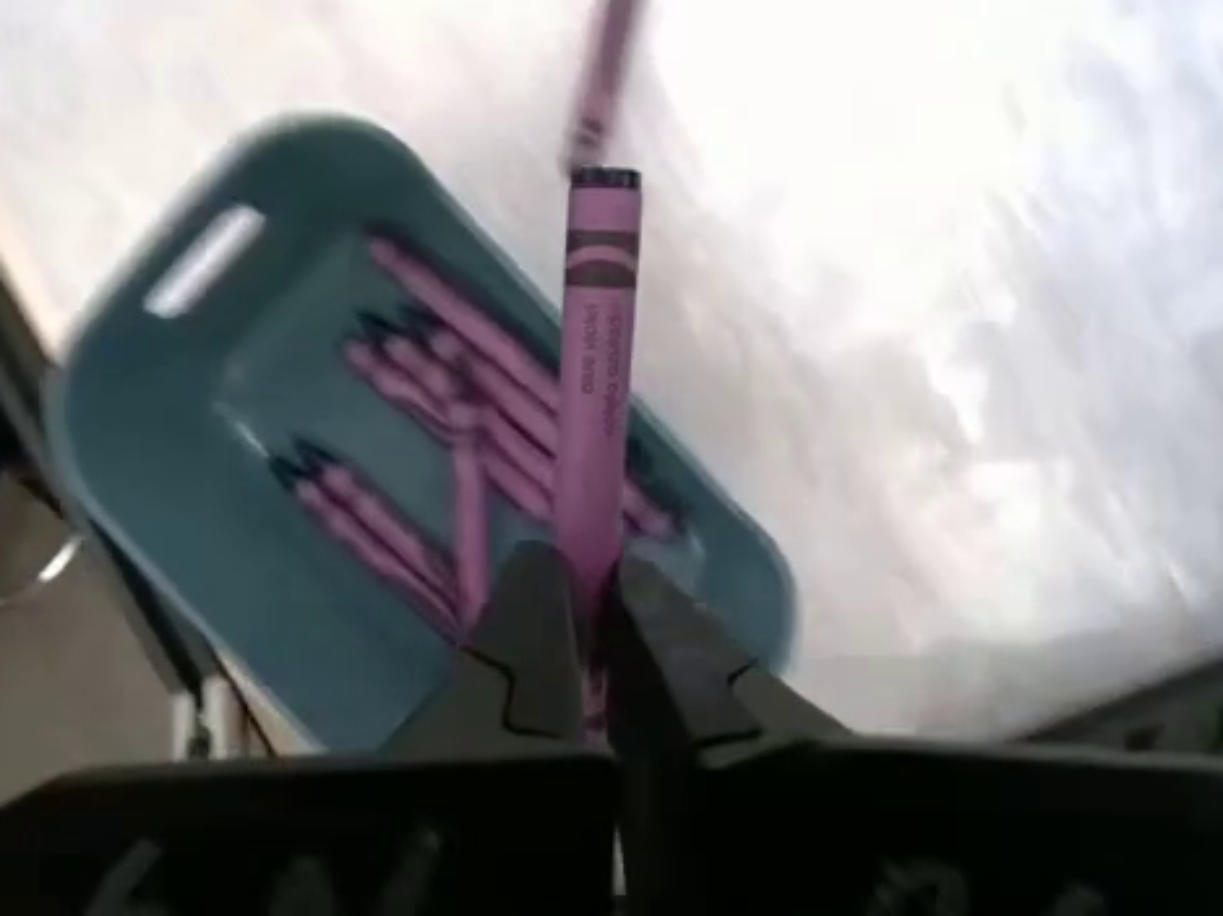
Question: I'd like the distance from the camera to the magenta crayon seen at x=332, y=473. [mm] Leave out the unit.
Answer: 228

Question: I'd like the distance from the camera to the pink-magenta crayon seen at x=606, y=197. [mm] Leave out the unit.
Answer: 91

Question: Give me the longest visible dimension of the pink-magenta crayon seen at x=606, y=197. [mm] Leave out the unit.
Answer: 48

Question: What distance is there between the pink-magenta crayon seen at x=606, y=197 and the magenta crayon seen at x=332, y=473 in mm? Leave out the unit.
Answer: 153

